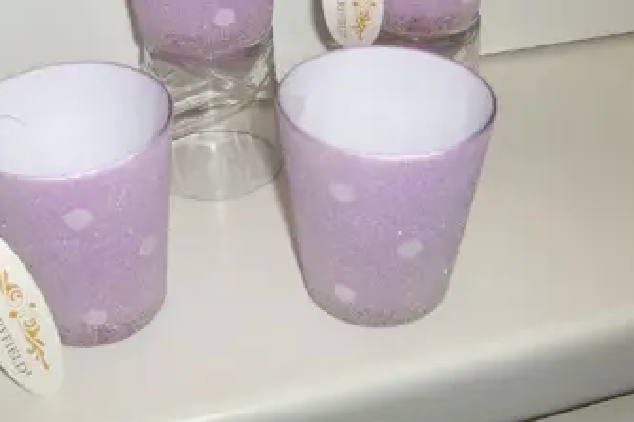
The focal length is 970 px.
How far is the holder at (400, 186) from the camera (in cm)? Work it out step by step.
Edge pixels: (386, 46), (386, 326)
Actual size ≈ 9.9 cm
Apparent size = 326 − 46 = 280 px
Distance = focal length × actual size / apparent size = 970 × 9.9 / 280 = 34.3 cm
